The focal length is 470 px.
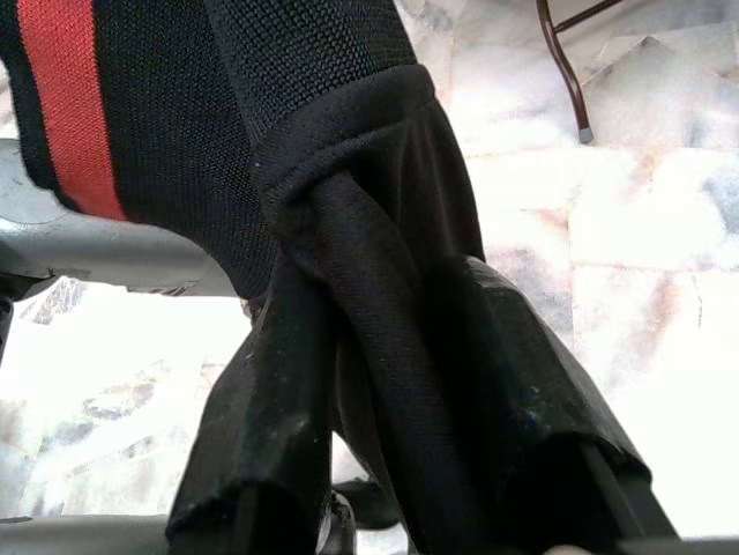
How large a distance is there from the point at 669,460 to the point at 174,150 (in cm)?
80.9

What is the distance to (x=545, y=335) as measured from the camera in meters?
0.064

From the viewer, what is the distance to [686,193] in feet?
2.728

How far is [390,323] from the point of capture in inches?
2.61

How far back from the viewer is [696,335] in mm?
735

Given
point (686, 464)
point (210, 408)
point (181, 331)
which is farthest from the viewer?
point (181, 331)

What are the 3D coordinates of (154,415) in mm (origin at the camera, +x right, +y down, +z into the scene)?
(-433, 286, 914)

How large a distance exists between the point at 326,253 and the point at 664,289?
33.98 inches

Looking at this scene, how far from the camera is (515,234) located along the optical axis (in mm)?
887

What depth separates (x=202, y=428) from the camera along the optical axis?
60mm

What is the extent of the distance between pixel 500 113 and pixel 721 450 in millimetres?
726

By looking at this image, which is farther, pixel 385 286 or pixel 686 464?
pixel 686 464

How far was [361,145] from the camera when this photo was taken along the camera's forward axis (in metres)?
0.072

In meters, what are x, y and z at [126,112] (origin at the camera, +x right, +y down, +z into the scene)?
(-0.054, -0.035, 0.102)

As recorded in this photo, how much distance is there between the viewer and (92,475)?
89.4 cm

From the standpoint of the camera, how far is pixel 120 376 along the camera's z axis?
96.7 cm

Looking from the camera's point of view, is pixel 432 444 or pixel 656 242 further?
pixel 656 242

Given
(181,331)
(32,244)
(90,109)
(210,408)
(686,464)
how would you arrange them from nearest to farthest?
(210,408) < (90,109) < (32,244) < (686,464) < (181,331)

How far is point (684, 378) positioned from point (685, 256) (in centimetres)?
21.1

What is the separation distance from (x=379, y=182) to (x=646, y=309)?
83.4 centimetres

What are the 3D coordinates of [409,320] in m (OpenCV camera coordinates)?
(0.005, 0.007, 0.068)

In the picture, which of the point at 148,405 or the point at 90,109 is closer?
the point at 90,109
